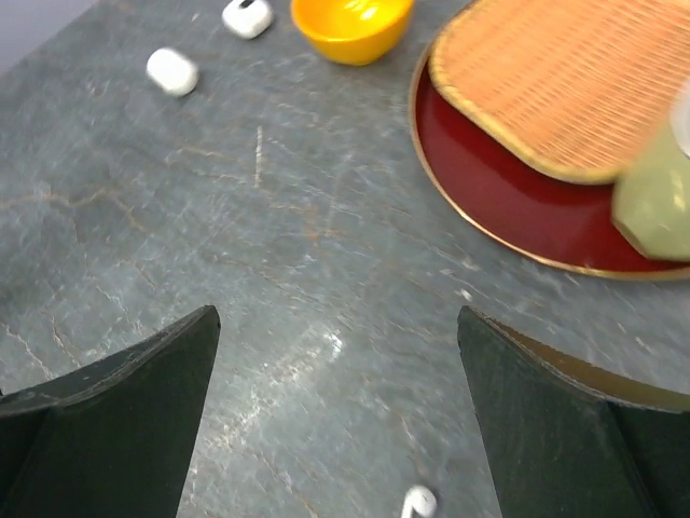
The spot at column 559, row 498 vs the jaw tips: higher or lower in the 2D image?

lower

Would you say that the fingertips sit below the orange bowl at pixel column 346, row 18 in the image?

yes

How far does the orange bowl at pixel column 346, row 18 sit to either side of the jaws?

0.8 centimetres to the right

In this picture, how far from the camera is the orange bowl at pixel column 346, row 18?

40.9 centimetres

